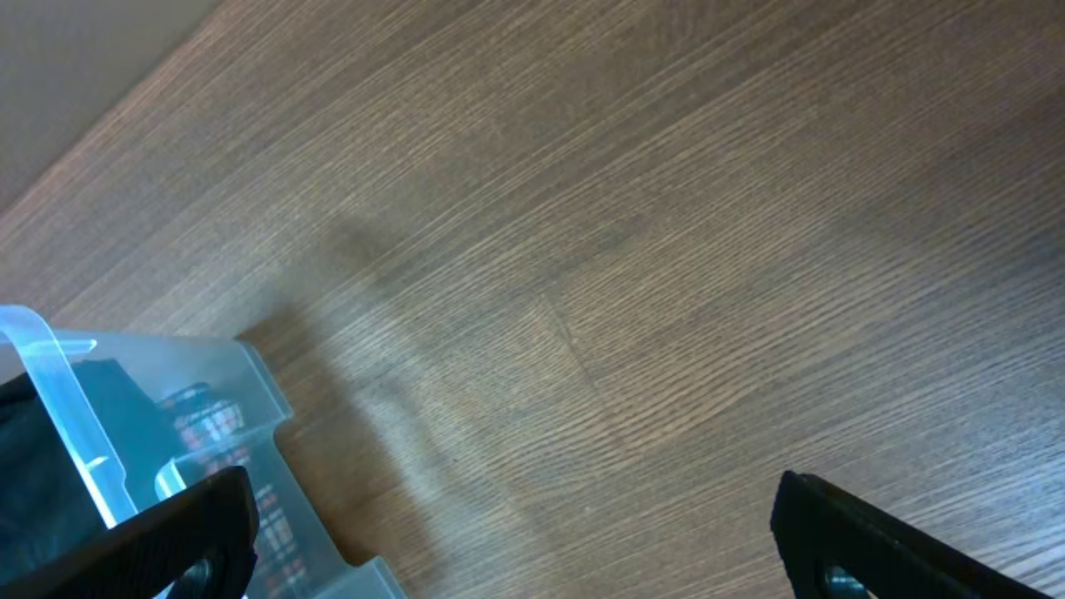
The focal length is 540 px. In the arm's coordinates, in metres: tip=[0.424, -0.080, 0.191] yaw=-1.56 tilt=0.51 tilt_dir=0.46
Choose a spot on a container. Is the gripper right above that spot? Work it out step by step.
Container: pixel (168, 408)
Going straight down, the gripper lands at: (617, 372)
Error right in the picture ~ -0.234 m
Error up in the picture ~ -0.021 m
Picture right, in the arm's axes = (cos(yaw), sin(yaw)) = (cos(-1.56), sin(-1.56)) = (0.011, -1.000)
Picture up, in the arm's axes = (-sin(yaw), cos(yaw)) = (1.000, 0.011)
Move = error right * picture right + error up * picture up = -0.234 * (0.011, -1.000) + (-0.021) * (1.000, 0.011) = (-0.024, 0.234) m
New position = tip + move = (0.424, -0.080) + (-0.024, 0.234) = (0.400, 0.154) m
Length of the move = sqrt((-0.024)**2 + 0.234**2) = 0.235 m
Lined up (within 0.02 m)? 0.235 >= 0.02, so no
